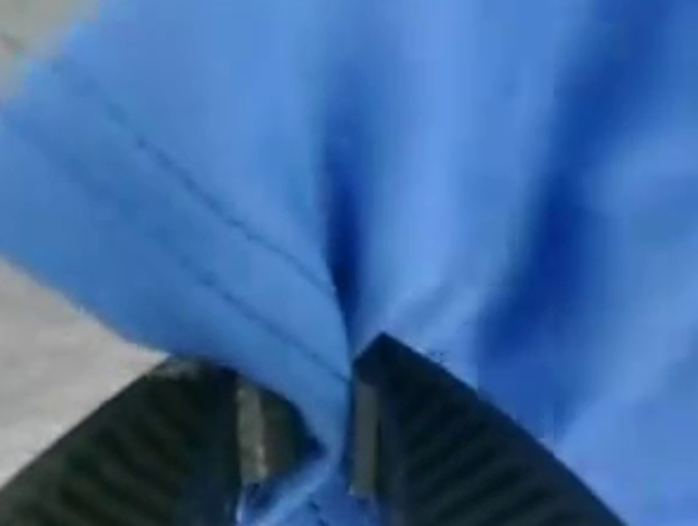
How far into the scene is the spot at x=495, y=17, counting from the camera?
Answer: about 11.3cm
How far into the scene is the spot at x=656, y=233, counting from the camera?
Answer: about 12.7cm
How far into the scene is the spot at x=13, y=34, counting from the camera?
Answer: about 13.1cm
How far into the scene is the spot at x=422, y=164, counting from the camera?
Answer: about 12.3cm
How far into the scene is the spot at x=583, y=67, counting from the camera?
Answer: about 11.7cm
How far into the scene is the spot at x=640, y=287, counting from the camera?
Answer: about 13.1cm
